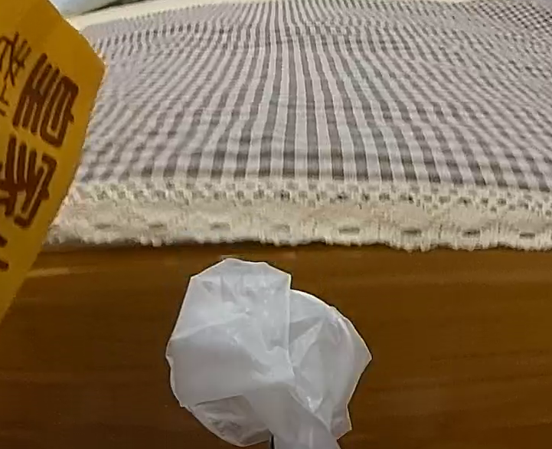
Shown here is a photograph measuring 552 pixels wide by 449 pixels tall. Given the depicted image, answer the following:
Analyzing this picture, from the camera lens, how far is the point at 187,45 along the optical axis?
0.553m

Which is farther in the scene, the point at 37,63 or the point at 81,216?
the point at 81,216

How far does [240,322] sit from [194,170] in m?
0.157

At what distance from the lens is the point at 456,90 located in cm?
36.0

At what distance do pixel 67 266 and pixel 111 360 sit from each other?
0.070 m

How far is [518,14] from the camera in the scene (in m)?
0.705

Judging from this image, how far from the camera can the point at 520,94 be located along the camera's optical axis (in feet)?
1.187

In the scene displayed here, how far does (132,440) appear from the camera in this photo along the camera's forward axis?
32.0cm

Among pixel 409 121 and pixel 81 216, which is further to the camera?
pixel 409 121

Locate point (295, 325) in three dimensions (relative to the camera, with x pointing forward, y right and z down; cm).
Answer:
(10.3, 0.4, 2.2)

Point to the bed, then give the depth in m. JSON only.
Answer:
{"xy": [382, 110], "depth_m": 0.309}

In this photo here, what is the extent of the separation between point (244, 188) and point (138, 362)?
0.127 meters

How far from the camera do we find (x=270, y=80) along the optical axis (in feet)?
1.265

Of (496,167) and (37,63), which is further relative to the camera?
(496,167)

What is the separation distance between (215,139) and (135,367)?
0.146 m

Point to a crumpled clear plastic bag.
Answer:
[266, 349]

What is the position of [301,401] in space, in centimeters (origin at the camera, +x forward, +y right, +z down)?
(9.1, 0.5, 3.6)

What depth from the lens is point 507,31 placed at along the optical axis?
623 mm

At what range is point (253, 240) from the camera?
226 mm
